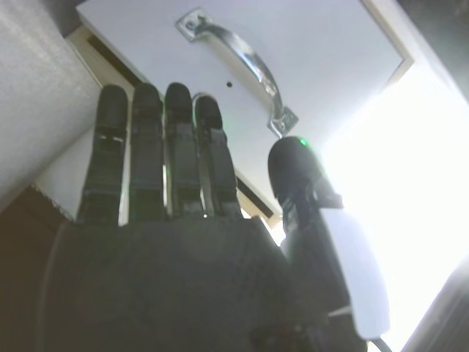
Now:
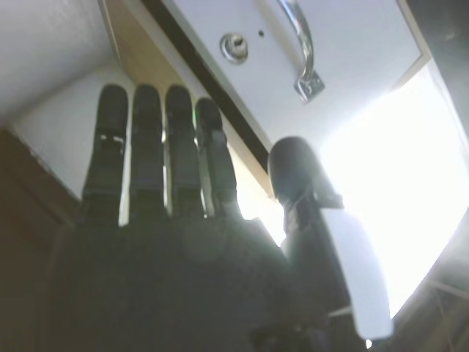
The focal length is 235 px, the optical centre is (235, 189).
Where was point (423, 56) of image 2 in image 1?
[406, 60]
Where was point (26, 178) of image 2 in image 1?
[54, 220]
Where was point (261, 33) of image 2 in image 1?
[229, 84]
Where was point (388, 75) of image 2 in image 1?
[367, 90]
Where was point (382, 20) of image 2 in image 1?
[354, 37]
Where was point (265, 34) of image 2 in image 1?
[233, 84]
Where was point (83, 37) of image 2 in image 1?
[81, 101]
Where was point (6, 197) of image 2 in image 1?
[40, 239]
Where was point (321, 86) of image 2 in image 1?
[294, 119]
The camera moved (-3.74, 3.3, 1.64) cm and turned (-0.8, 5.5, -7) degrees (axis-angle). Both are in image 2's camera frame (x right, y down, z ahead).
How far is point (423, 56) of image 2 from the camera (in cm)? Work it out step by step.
Match in image 1: (406, 60)
Lens distortion: too large to triangulate
Depth by eye ~ 28.8 cm
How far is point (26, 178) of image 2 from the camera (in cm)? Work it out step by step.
Match in image 1: (54, 220)
Lens distortion: too large to triangulate
Depth by eye ~ 46.6 cm
